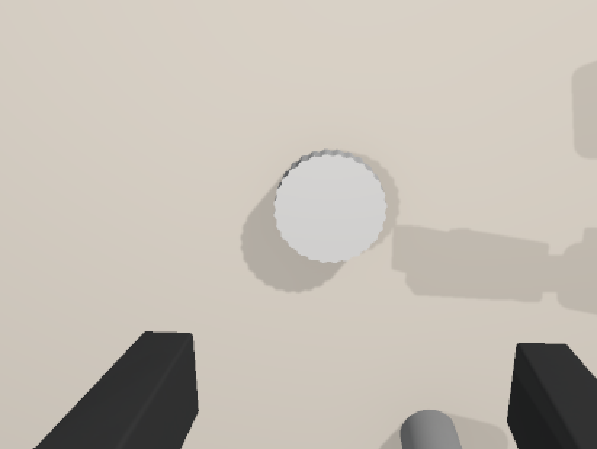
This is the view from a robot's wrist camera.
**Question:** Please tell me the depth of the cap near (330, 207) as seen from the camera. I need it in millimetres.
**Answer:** 197 millimetres

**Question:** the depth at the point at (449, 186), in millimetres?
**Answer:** 204 millimetres

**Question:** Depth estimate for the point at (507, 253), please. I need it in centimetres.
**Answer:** 21.2 centimetres

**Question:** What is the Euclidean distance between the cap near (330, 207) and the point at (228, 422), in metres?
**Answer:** 0.117 metres

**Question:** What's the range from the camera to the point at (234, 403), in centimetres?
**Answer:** 24.0 centimetres

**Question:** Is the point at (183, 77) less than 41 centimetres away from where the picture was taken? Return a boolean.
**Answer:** True

